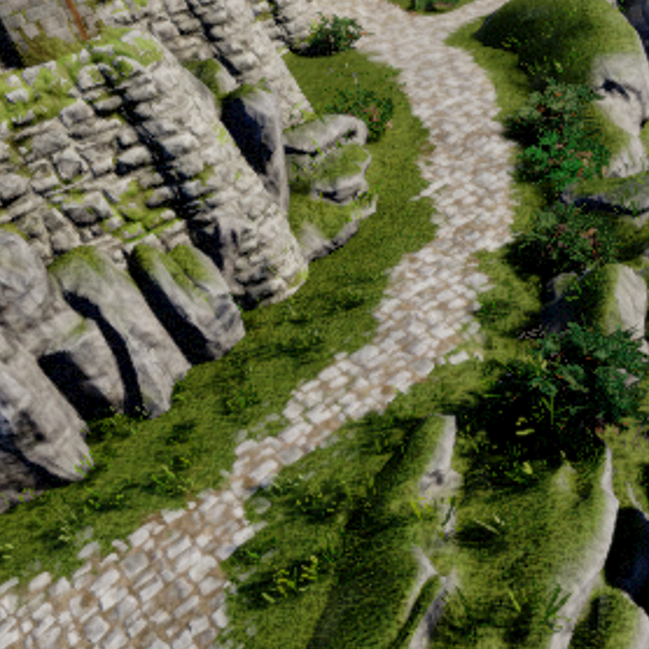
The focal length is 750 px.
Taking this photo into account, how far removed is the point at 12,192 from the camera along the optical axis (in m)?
13.8

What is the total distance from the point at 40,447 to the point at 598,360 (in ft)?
29.2

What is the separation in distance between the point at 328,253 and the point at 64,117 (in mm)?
5553

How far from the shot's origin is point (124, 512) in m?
12.1

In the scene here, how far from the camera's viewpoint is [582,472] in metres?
10.3

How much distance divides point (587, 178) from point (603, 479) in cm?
871

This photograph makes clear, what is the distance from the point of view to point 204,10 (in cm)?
1737

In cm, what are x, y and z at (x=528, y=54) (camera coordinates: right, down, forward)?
(592, -752, 2146)

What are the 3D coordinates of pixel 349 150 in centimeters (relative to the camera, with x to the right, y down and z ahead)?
(73, -395, 1815)

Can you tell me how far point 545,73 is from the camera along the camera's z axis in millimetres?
20377

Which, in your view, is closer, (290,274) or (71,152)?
(71,152)

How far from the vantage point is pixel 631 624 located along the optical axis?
8954 mm

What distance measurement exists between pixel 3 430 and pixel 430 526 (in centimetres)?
670

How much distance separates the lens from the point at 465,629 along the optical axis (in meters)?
8.48

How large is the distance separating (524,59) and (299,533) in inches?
640

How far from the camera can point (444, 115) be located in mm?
20085

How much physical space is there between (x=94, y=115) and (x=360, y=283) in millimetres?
5498

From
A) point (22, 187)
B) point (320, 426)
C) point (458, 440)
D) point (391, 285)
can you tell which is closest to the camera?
point (458, 440)

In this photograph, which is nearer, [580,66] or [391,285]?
[391,285]

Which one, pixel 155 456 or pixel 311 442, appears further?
pixel 155 456

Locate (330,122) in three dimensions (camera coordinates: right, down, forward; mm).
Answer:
(303, -4498, 17920)

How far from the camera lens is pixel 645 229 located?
14.8 meters

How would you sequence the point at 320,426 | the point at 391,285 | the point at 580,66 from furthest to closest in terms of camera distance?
the point at 580,66
the point at 391,285
the point at 320,426
